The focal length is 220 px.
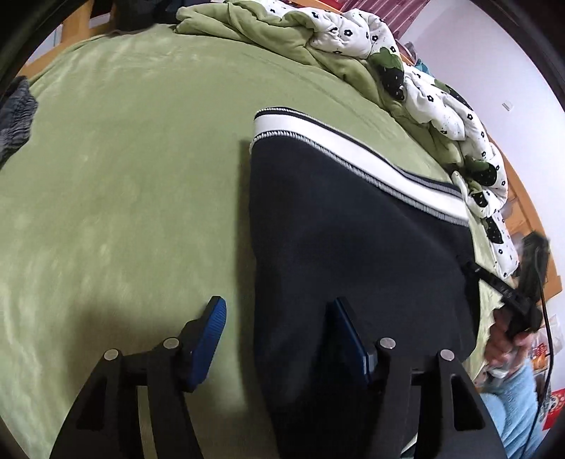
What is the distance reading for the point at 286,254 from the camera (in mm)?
129

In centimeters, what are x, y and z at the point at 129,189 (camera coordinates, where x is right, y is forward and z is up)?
(-11.8, 13.8, 4.4)

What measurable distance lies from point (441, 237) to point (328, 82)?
0.505m

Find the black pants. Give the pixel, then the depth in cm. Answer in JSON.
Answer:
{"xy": [353, 254], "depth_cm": 14.7}

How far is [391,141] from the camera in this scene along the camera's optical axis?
17.28 inches

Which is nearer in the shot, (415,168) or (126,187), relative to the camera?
(126,187)

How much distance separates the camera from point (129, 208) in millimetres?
132

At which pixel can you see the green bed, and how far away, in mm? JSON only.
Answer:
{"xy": [123, 176], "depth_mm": 140}

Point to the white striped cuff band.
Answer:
[353, 165]

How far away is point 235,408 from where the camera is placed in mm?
106

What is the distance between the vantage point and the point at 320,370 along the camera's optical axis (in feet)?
0.344

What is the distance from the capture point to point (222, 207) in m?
0.166

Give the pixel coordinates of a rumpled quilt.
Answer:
[353,31]

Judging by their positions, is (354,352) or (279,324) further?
(279,324)

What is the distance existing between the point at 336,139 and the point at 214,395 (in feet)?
0.742

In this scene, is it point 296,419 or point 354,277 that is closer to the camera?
point 296,419

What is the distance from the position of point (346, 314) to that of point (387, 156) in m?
0.391

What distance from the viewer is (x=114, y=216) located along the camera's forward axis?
125mm

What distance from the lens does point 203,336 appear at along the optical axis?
0.268 feet

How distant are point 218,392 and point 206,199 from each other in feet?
0.458

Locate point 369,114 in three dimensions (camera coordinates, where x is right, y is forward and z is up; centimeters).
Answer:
(24.3, 47.1, 35.4)
